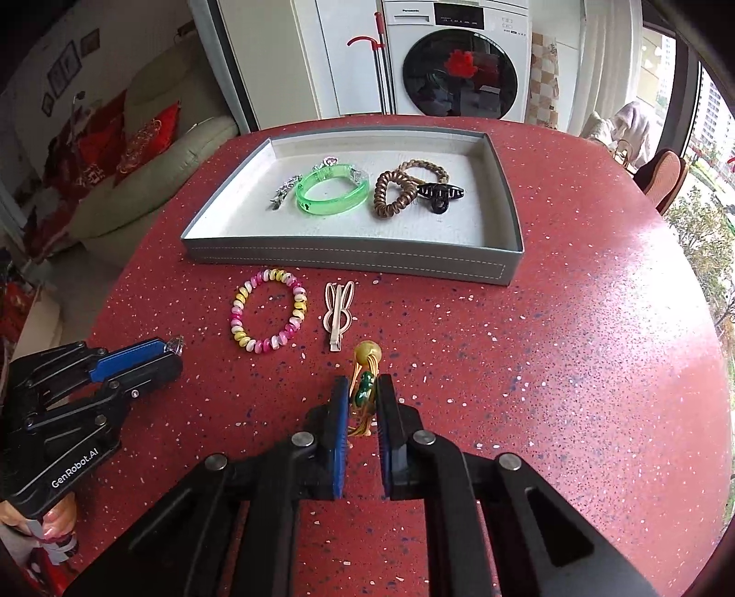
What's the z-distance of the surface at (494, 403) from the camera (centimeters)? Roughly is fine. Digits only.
15

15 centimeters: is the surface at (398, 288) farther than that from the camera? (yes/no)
yes

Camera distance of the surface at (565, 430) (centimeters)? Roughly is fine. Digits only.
13

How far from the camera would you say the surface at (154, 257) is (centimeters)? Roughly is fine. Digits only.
29

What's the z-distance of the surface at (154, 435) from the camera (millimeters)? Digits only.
163

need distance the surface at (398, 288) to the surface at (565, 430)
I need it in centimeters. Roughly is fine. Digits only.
15

